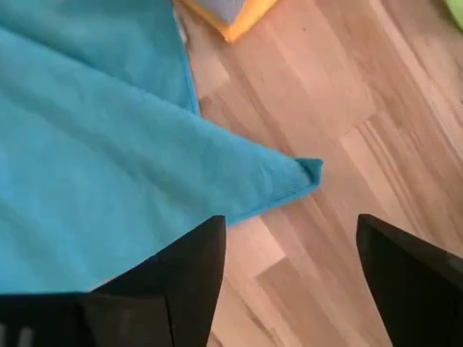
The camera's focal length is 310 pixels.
(1) is the yellow towel at column 247, row 20 down or up from the teal towel at column 95, row 169 in the frame
1. up
2. down
Solution: 1
(2) Would the gripper be described as being to the right of the yellow towel at column 247, row 20?
1. Yes
2. No
Solution: 1
(3) Tell me whether the teal towel at column 95, row 169 is left or right of the yellow towel at column 247, row 20 in the image.
1. right
2. left
Solution: 2
(4) Would going 4 inches forward take the gripper's fingertips beyond the teal towel at column 95, row 169?
1. No
2. Yes
Solution: 1
